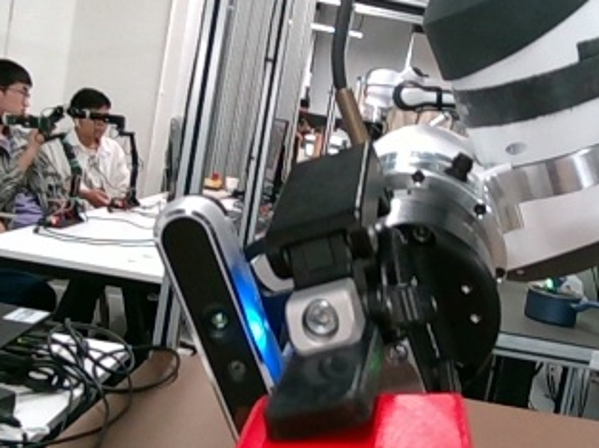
closer to camera: pixel [96, 387] or pixel [527, 268]? Reply in plain English.
Answer:
Between pixel [96, 387] and pixel [527, 268], the one more in the foreground is pixel [527, 268].
Give me the depth of pixel [578, 232]. Roughly is fine. Reply in plain English.
Answer:
Looking through the camera, pixel [578, 232] is about 38 centimetres away.
From the viewpoint of this shot, is pixel [29, 265] under 150 centimetres away?
Answer:
no
Judging by depth only, is pixel [343, 257] nearer to the viewer than pixel [557, 54]?
Answer:
yes
For the log: distance between pixel [555, 100] and pixel [96, 387]? Roughly is fine. Reply in plain English.
Answer:
The Euclidean distance from pixel [555, 100] to pixel [96, 387] measures 96 centimetres.
Looking at this photo, what's the depth of pixel [555, 100]? Roughly is fine. Reply in plain English.
Answer:
The range from the camera to pixel [555, 100] is 36 centimetres.
how far away is pixel [527, 268] from pixel [578, 232]
Roughly is fine. Reply in plain English.
Answer:
Pixel [578, 232] and pixel [527, 268] are 3 centimetres apart.
